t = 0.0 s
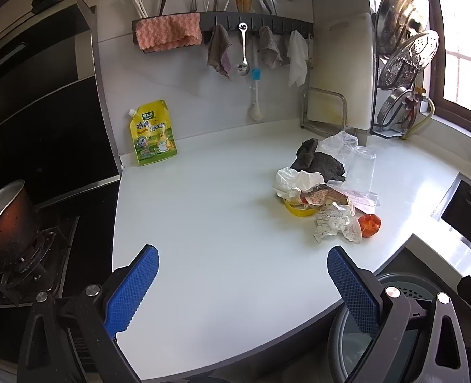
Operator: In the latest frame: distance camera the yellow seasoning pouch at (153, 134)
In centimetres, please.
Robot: 56.9 centimeters
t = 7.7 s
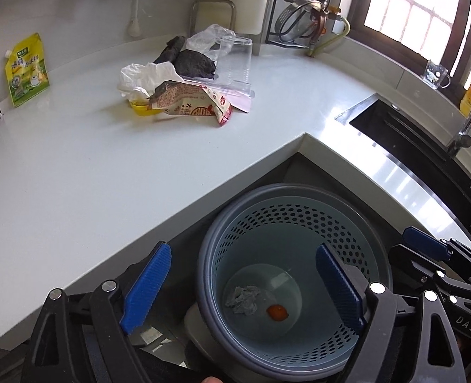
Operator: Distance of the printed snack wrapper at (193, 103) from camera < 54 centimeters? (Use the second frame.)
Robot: yes
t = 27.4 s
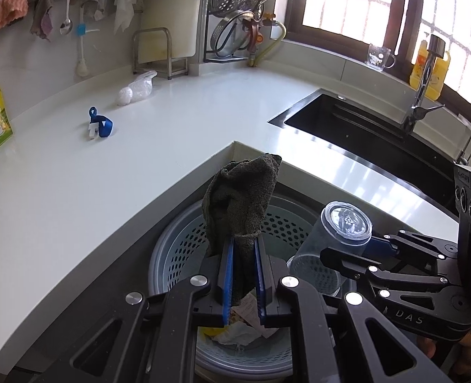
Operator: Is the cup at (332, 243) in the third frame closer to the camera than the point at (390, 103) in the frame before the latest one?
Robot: yes
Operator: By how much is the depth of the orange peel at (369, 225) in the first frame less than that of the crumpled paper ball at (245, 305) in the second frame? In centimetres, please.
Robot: 10.8 centimeters
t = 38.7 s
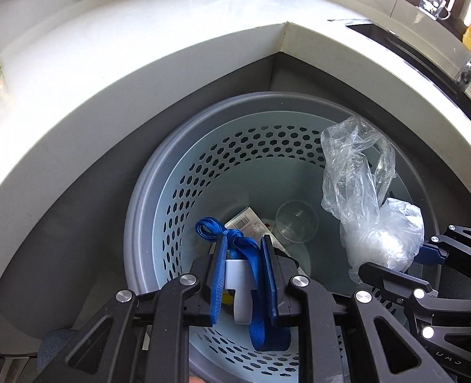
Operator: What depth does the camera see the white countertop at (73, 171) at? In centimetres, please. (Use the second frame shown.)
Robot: 18.2 centimeters
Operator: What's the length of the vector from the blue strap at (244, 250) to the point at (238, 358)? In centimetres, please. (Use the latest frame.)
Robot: 9.3 centimeters
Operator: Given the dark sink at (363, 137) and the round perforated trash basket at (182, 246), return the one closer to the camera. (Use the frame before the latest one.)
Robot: the round perforated trash basket
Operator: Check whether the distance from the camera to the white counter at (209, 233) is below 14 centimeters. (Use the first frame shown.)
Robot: no
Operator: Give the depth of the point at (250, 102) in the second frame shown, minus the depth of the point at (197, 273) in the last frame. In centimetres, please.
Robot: 22.1 centimeters
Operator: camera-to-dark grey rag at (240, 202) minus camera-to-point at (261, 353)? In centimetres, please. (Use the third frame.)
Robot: -20.2 centimeters
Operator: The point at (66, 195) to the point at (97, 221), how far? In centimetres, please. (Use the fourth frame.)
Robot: 4.2 centimeters
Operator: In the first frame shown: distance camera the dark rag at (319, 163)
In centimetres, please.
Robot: 42.8 centimeters
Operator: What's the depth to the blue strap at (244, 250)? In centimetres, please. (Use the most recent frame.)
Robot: 12.3 centimeters
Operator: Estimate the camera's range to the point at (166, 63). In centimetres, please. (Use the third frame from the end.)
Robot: 24.4 centimeters
